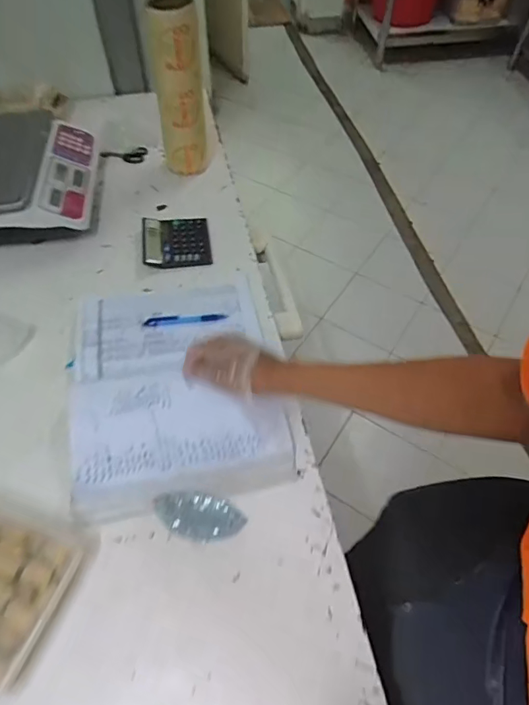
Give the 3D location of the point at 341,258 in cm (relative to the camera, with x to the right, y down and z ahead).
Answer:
(32.6, -40.0, 200.6)

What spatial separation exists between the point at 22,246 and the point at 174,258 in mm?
289

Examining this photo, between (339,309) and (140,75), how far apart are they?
3.562ft

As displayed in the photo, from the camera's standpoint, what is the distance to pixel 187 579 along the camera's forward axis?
56.2cm

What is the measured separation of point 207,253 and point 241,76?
2.154 meters

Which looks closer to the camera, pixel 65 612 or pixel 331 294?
pixel 65 612

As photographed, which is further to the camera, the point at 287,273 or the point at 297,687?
the point at 287,273

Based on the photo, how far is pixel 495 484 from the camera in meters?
0.472

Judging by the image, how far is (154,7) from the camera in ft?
2.569

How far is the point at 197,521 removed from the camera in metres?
0.597

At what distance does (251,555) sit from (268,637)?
0.088 m

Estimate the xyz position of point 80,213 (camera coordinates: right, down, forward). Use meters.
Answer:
(-0.338, -0.256, 0.857)

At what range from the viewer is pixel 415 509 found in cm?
52.7

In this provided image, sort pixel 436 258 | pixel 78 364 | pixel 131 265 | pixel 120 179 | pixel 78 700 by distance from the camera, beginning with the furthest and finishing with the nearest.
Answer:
pixel 436 258 > pixel 120 179 > pixel 131 265 > pixel 78 364 > pixel 78 700

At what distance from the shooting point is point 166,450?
2.089 ft

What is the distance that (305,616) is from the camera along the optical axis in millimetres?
550

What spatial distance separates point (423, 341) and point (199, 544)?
61.12 inches

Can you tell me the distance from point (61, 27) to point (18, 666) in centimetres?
121.0

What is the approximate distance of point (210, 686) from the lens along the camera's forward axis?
0.509 metres

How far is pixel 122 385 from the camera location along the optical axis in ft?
2.207

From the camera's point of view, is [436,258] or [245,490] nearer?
[245,490]

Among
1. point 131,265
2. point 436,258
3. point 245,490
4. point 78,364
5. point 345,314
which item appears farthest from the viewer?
point 436,258

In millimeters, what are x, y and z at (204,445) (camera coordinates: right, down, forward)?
(-81, 127, 644)
